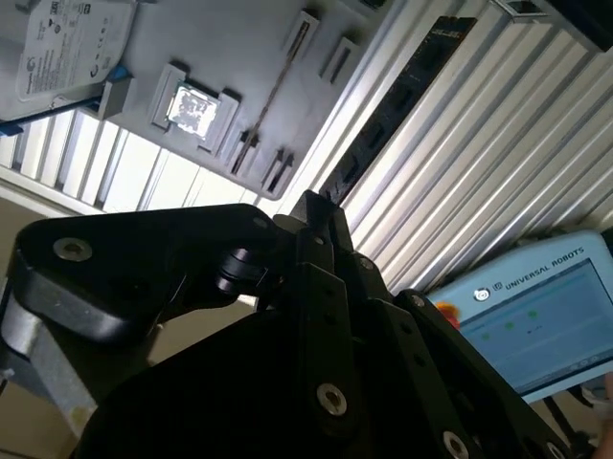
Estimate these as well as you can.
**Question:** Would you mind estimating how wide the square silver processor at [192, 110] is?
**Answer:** Something like 3.5cm.

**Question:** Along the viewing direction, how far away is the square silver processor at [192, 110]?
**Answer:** 31.4cm or so.

